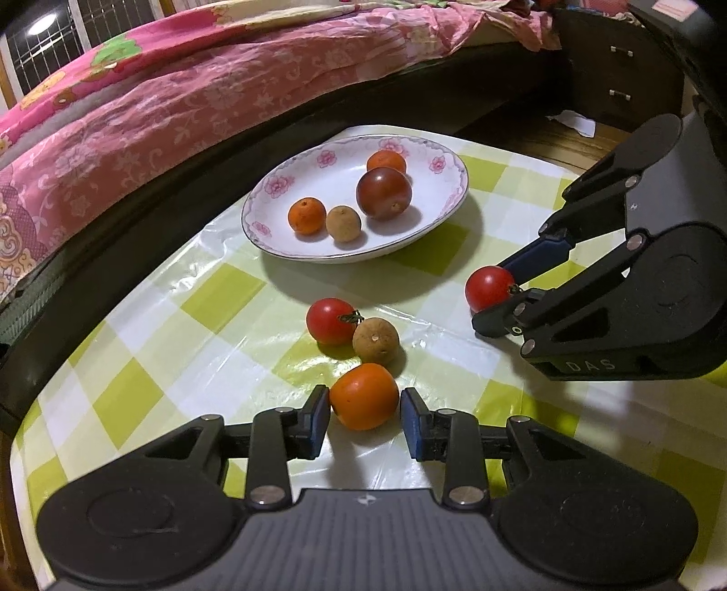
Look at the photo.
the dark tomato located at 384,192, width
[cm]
4.2 cm.
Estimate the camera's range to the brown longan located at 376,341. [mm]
171 mm.
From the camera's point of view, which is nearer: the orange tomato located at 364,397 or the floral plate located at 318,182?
The orange tomato.
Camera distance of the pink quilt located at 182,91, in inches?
9.4 in.
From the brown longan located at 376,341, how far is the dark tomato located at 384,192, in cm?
11.7 cm.
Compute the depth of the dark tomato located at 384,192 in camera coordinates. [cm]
23.0 cm.
